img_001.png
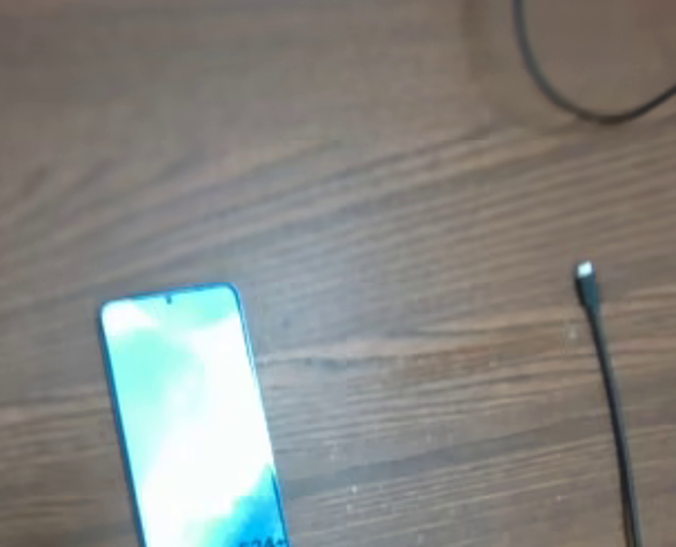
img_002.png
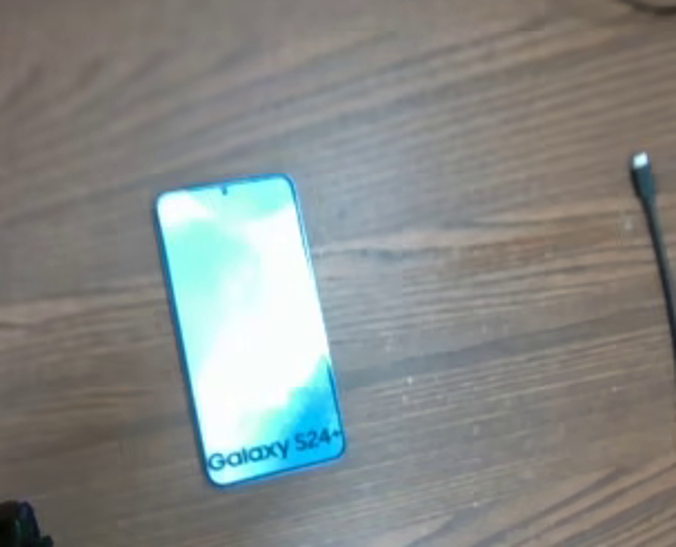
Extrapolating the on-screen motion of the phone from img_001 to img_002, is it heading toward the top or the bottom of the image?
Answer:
The top.
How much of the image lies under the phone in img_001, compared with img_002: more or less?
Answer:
Less.
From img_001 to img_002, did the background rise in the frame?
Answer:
Yes.
